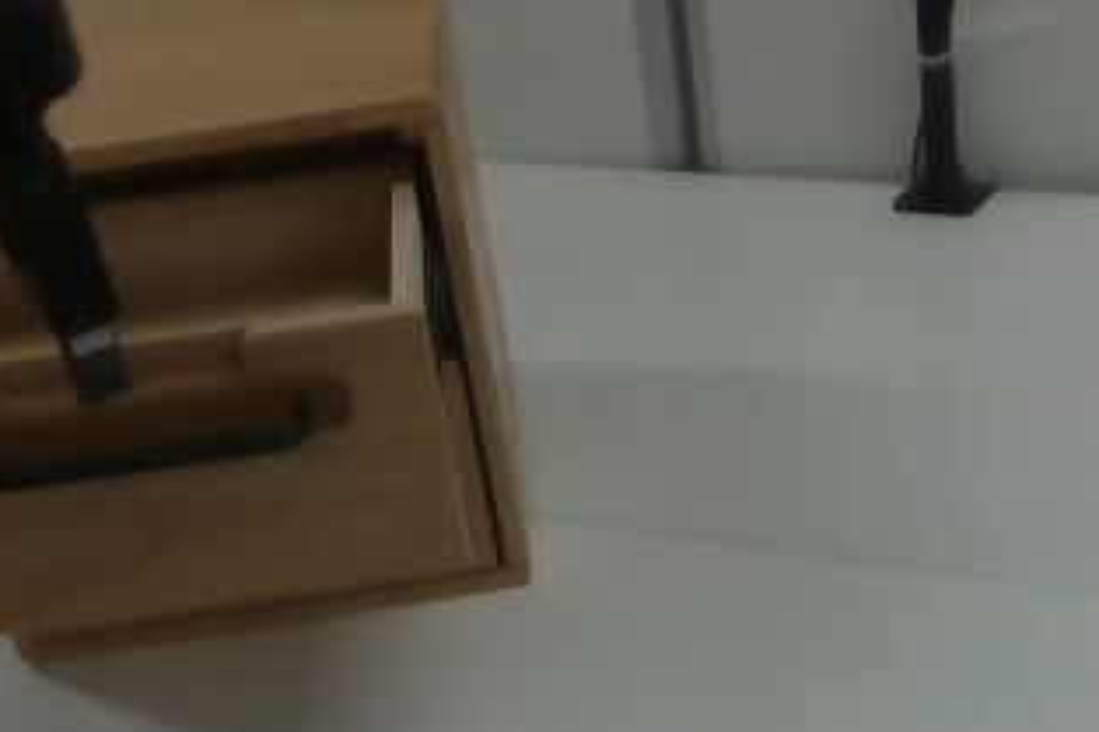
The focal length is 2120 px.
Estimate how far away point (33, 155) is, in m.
0.799
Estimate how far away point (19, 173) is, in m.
0.795
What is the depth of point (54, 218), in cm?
78.2
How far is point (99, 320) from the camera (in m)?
0.807
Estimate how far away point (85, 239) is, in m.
0.790
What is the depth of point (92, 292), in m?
0.814
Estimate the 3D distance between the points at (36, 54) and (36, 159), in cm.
3.9
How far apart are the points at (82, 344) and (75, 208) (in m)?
0.064
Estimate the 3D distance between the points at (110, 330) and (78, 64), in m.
0.101
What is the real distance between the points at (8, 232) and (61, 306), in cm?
4.4
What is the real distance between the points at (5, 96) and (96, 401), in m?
0.127
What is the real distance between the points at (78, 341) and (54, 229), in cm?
5.6
